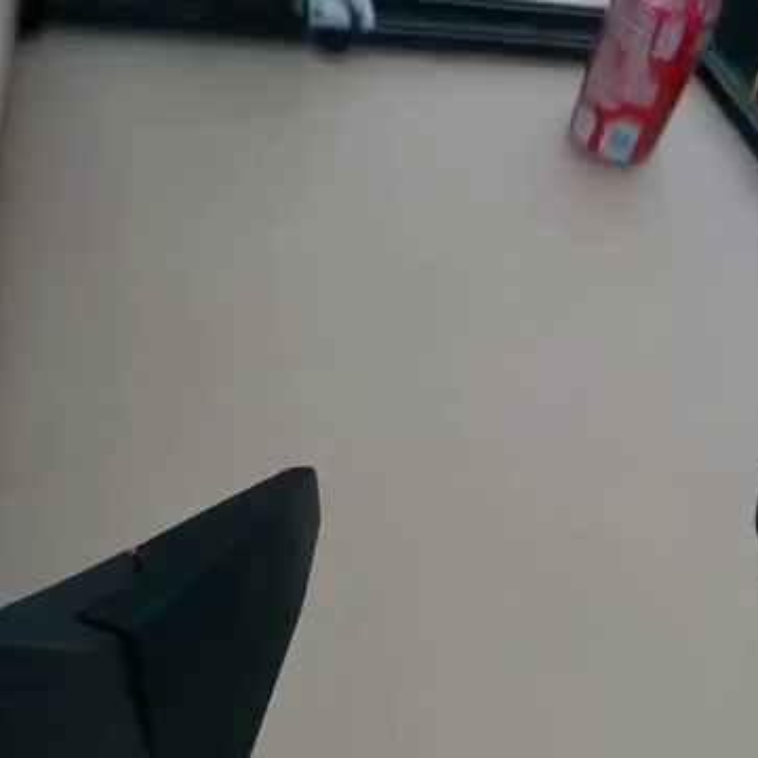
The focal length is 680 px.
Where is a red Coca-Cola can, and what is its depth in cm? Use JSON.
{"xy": [641, 66], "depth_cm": 41.9}
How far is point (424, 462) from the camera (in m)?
0.31
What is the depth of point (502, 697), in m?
0.25
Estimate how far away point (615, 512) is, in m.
0.31
